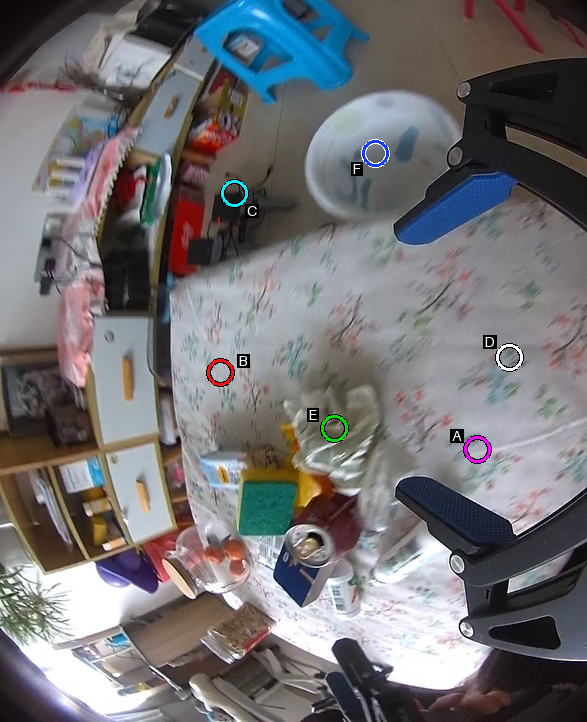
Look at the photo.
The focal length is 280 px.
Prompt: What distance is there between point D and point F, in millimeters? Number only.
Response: 350

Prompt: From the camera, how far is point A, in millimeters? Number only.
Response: 198

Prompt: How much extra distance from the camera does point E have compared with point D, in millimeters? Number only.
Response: 48

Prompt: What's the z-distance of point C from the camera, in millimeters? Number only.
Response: 627

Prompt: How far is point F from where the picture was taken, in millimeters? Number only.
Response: 331

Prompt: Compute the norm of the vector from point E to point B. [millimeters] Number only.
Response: 205

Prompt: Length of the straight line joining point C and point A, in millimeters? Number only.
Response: 764

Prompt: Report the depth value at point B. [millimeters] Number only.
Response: 365

